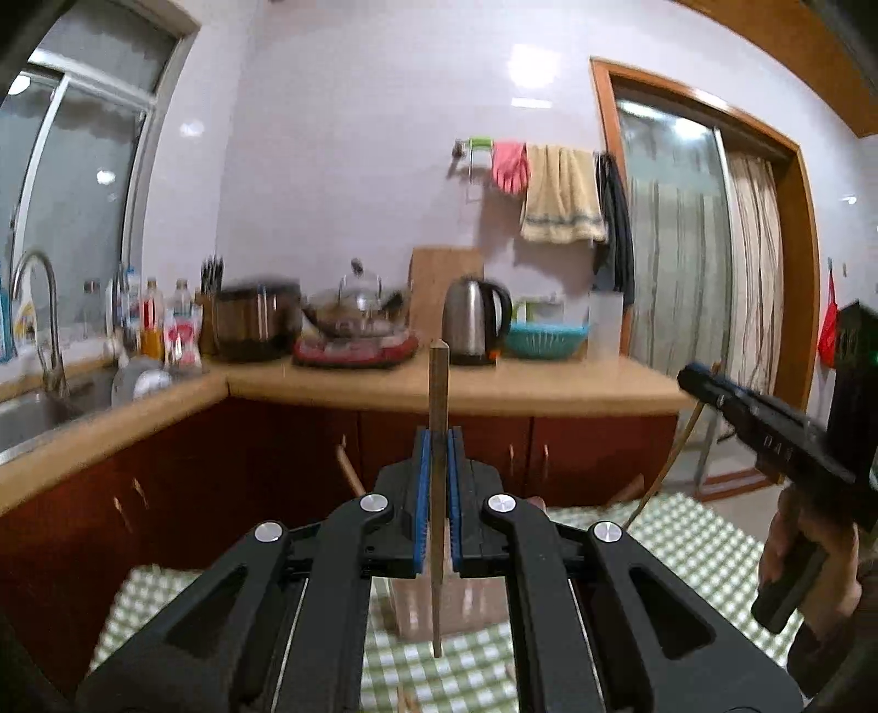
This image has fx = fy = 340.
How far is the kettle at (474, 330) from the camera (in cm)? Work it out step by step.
Actual size ≈ 22.0 cm
Edges: (470, 365), (482, 279)
Size in the image = √((482 - 470)² + (365 - 279)²) = 87 px
Depth = focal length × actual size / size in the image = 340 × 22.0 / 87 = 86.0 cm
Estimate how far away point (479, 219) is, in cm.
114.4
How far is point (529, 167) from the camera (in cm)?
99.5
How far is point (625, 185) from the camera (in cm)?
100.9
